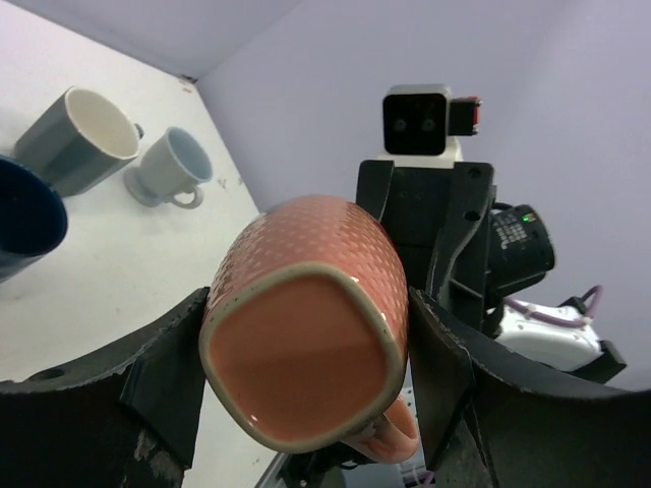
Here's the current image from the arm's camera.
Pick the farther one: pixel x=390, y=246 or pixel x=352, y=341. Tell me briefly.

Pixel x=390, y=246, I'd say.

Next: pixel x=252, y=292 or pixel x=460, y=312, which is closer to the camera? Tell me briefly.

pixel x=252, y=292

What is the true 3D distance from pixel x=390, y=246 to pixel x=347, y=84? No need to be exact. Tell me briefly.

It's about 790 mm.

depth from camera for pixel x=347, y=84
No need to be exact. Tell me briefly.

Its depth is about 849 mm.

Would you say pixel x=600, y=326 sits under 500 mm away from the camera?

Nope

